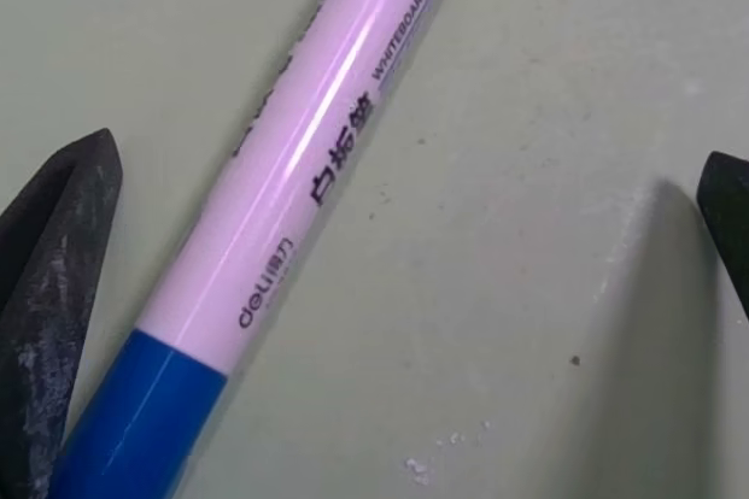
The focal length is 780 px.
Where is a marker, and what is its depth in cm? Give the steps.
Location: (288, 166)
Opposite edges: (221, 174), (313, 224)
Size in pixels = sqrt((313 - 221)**2 + (224 - 174)**2) = 105 px
True size ~ 1.4 cm
Distance = focal length * true size / size in pixels = 780 * 1.4 / 105 = 10.4 cm
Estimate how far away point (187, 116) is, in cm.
11.5
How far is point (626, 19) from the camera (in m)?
0.123
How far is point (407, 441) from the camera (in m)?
0.106
